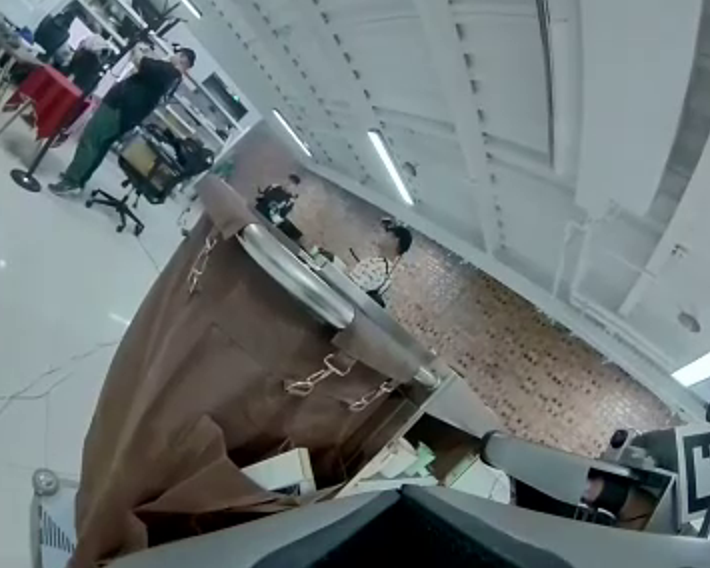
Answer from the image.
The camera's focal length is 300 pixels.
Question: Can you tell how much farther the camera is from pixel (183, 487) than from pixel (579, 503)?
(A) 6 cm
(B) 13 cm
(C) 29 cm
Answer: B

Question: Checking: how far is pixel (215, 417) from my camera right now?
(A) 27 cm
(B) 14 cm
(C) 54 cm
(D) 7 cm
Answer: A

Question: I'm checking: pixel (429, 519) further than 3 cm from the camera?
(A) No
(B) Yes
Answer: B

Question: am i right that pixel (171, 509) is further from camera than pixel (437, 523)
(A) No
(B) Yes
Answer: B

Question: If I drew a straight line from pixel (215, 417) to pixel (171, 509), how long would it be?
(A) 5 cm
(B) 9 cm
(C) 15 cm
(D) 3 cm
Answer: C

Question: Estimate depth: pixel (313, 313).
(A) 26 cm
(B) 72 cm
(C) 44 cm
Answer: A

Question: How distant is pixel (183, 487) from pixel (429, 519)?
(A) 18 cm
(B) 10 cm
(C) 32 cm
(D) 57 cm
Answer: C

